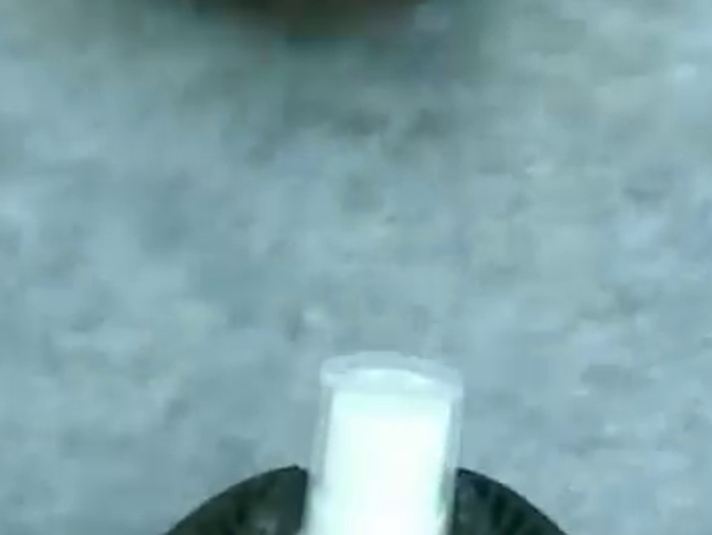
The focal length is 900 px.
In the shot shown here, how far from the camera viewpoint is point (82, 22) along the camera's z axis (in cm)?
14.1

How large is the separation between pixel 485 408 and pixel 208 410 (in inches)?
1.83

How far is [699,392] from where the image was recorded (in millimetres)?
145

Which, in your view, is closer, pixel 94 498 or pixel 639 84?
pixel 639 84

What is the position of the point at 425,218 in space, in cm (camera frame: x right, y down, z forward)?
(1.1, -0.8, 14.2)

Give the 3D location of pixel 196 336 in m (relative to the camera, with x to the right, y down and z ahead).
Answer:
(-0.026, 0.011, 0.149)

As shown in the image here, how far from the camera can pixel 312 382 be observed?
149 mm

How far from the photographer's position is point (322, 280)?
0.14 meters

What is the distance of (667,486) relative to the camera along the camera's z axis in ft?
0.49

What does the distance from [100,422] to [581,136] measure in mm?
92

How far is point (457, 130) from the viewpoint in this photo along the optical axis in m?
0.14

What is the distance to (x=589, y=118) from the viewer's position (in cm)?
13.7

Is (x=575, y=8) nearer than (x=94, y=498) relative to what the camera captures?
Yes

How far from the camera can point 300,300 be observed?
146 millimetres

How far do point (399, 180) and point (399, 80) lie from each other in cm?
1.5

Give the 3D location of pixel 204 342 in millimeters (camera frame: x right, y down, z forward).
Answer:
(-25, 12, 149)

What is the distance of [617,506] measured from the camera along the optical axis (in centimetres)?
15.0

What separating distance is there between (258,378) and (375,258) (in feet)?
0.09

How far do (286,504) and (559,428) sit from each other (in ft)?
0.17

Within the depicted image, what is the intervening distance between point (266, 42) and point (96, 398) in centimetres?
6.5
